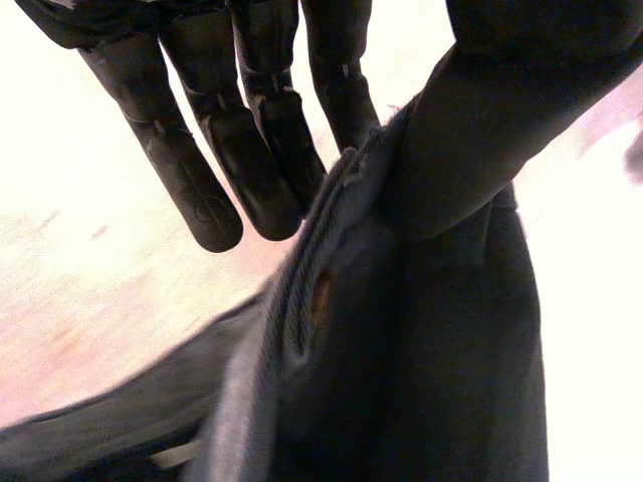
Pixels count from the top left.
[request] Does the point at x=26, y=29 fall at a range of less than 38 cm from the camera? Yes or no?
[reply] no
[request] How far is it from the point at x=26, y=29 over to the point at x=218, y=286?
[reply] 45.0 cm
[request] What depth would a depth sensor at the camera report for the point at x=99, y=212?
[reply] 51.9 cm
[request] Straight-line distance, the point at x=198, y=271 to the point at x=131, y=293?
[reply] 8.8 cm
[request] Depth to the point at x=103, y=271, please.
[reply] 50.3 cm
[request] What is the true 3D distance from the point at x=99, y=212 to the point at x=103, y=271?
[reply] 8.0 cm
